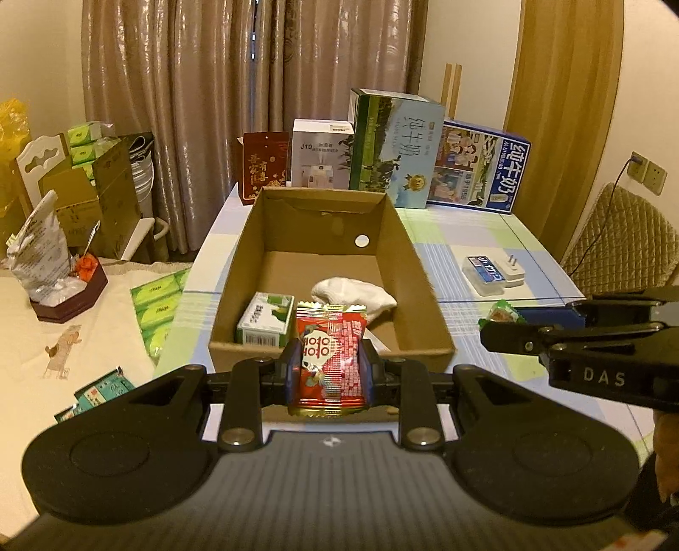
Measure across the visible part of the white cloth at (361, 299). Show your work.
True span ≈ 10.3 cm
Endpoints: (319, 282), (386, 310)
Span in the image = √((386 − 319)² + (310 − 282)²) = 73 px
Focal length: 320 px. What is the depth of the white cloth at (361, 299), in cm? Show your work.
Distance from the camera = focal length × true span / span in the image = 320 × 10.3 / 73 = 45.2 cm
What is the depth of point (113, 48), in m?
1.087
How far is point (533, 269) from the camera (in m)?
0.605
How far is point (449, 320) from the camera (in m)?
0.478
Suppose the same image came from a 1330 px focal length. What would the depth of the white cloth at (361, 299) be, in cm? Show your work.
Distance from the camera = focal length × true span / span in the image = 1330 × 10.3 / 73 = 187.7 cm
